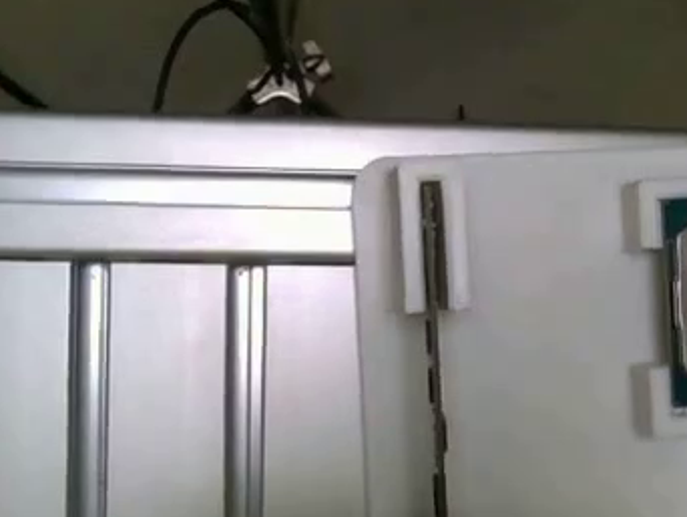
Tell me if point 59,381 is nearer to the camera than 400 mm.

yes

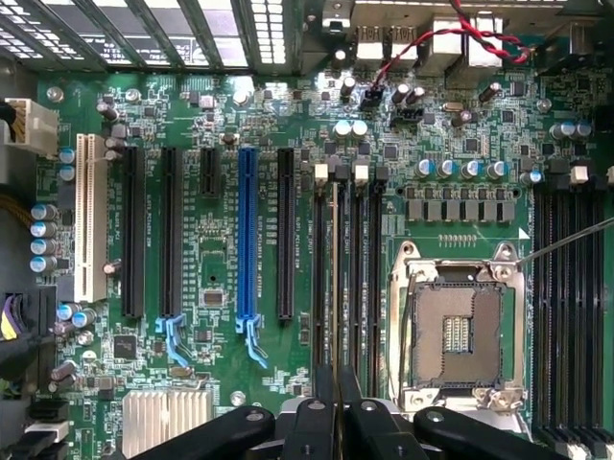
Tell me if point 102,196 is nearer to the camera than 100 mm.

no

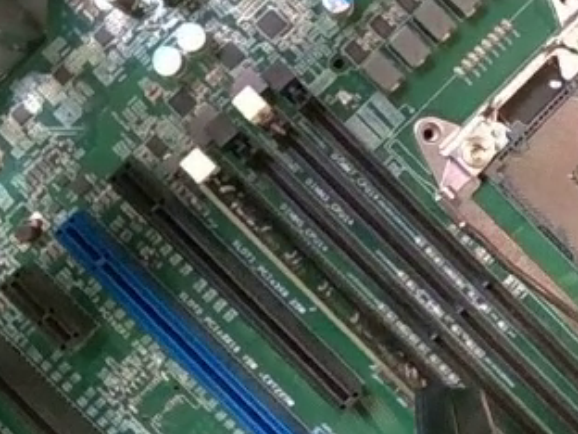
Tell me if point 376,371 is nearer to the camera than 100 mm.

no

